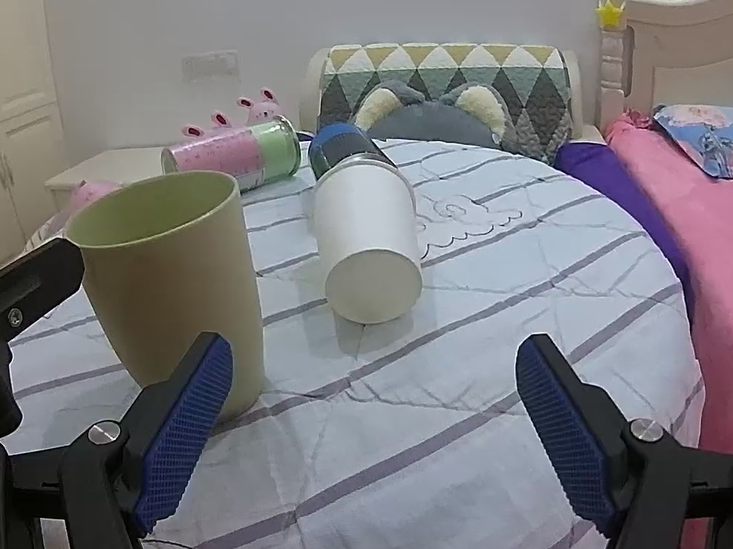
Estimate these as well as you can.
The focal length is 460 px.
[request] Sweeping the white cup at (365, 220) farther from the green cup at (163, 244): fingers go on which side of the white cup at (365, 220), right or left, in the camera view?
[reply] left
[request] If someone pokes the right side of the green cup at (163, 244) from the camera's perspective, does it slide farther or closer with respect to the white cup at (365, 220)?
[reply] farther
